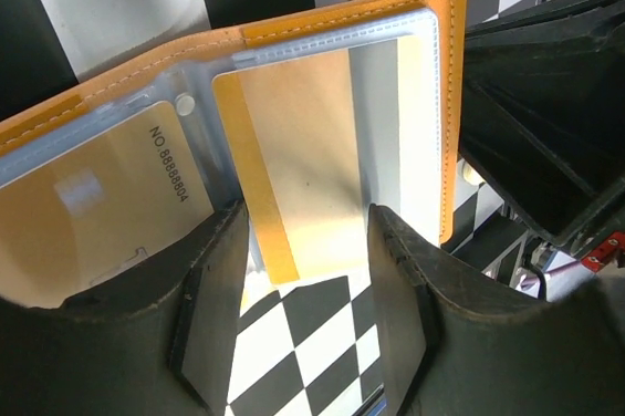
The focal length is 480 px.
How far to the left or right of where the gripper is pointing is the card holder at (61, 175)?
Options: left: 2.1 inches | right: 2.1 inches
Answer: left: 2.1 inches
